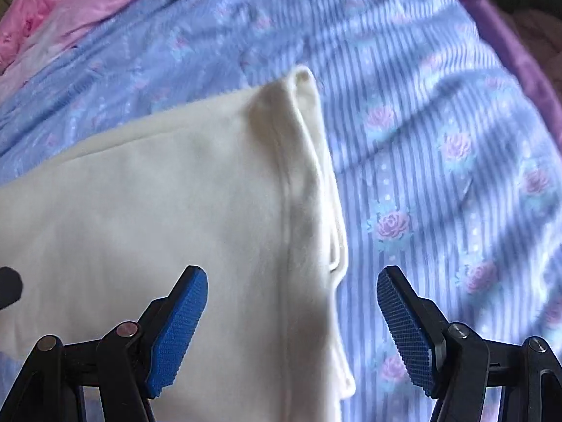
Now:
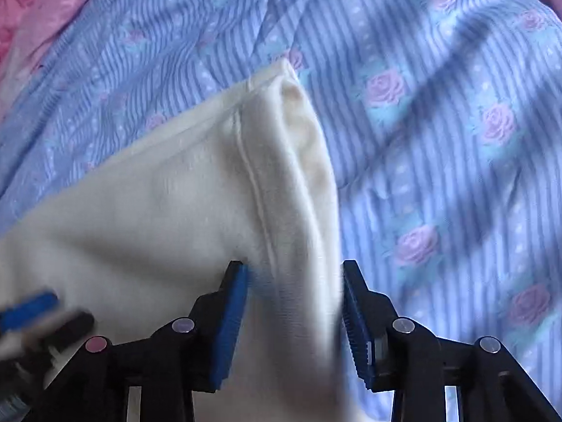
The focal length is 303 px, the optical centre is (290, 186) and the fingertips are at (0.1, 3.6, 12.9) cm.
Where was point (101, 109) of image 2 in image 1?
[138, 96]
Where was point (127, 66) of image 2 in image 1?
[168, 66]
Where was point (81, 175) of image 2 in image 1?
[99, 140]
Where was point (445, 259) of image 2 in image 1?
[415, 235]
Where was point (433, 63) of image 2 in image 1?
[416, 106]
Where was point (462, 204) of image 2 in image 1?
[429, 198]
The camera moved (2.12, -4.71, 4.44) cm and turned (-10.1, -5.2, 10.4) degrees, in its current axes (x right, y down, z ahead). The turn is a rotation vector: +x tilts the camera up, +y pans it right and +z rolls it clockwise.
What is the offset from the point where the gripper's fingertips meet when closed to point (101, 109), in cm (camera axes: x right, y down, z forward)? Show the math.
Same point in image 1: (138, 96)
Lens distortion: too large to triangulate
Depth by eye ≈ 25.1 cm
Right of the camera ≈ -18.7 cm
Down from the camera ≈ -7.6 cm
Offset = (right, down, depth) - fingertips = (-18.7, -7.6, 25.1) - (0.1, 3.6, 12.9) = (-18.8, -11.2, 12.2) cm
Between the fingers? no
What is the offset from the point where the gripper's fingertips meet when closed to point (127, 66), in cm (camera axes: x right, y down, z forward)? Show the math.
Same point in image 1: (168, 66)
Lens distortion: too large to triangulate
Depth by eye ≈ 25.1 cm
Right of the camera ≈ -16.1 cm
Down from the camera ≈ -11.9 cm
Offset = (right, down, depth) - fingertips = (-16.1, -11.9, 25.1) - (0.1, 3.6, 12.9) = (-16.2, -15.5, 12.2) cm
Between the fingers? no
